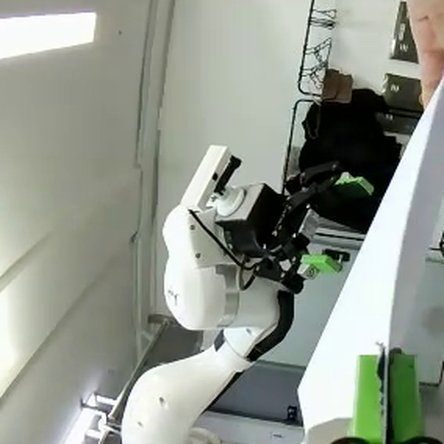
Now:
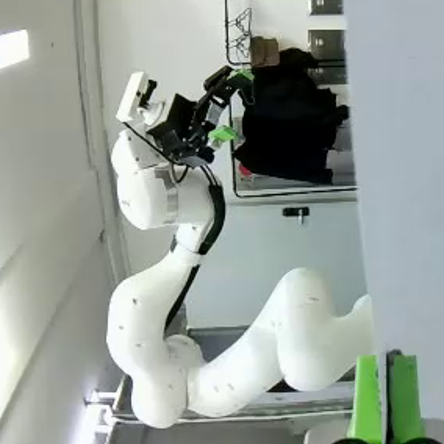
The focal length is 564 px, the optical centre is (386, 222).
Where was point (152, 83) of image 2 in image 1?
[233, 161]
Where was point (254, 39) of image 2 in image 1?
[329, 72]
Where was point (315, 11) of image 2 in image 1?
[396, 56]
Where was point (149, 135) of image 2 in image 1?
[218, 226]
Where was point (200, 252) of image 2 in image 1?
[250, 358]
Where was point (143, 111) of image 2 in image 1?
[216, 198]
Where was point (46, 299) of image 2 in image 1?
[62, 295]
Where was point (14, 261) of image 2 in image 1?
[36, 253]
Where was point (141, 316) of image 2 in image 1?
[166, 418]
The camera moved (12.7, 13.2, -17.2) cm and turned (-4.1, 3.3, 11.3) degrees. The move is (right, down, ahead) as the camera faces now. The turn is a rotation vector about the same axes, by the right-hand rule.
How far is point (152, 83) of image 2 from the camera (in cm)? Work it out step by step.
Match in image 1: (233, 161)
Lens distortion: too large to triangulate
Depth ≈ 75.2 cm
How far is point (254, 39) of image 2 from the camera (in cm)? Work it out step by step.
Match in image 1: (329, 72)
Lens distortion: too large to triangulate
Depth ≈ 403.2 cm
